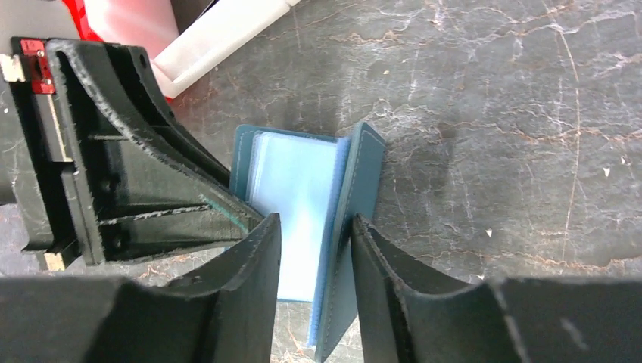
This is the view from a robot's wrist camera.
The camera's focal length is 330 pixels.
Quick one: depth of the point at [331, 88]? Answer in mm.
Around 218 millimeters.
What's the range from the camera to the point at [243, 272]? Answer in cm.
Around 8.1 centimeters.
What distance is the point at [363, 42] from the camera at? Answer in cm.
Around 20.8 centimeters.
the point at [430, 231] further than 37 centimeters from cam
No.
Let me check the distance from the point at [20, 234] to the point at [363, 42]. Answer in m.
Around 0.524 meters.
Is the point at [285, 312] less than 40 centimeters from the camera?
Yes.
